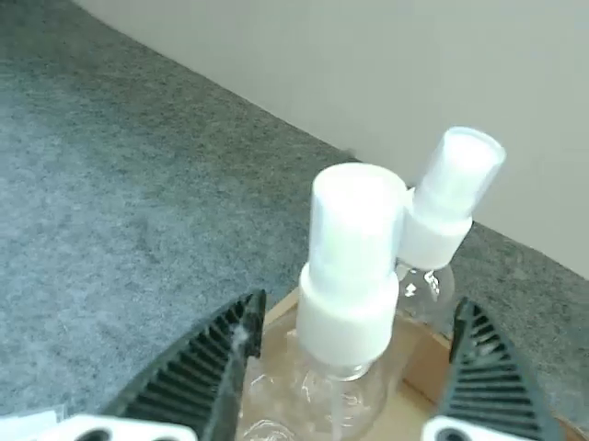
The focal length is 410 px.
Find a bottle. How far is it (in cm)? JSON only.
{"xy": [467, 160], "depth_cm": 11.3}
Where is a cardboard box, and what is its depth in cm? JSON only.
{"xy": [409, 408], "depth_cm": 20.5}
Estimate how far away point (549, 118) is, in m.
0.268
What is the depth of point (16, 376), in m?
0.182
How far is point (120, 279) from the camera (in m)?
0.229
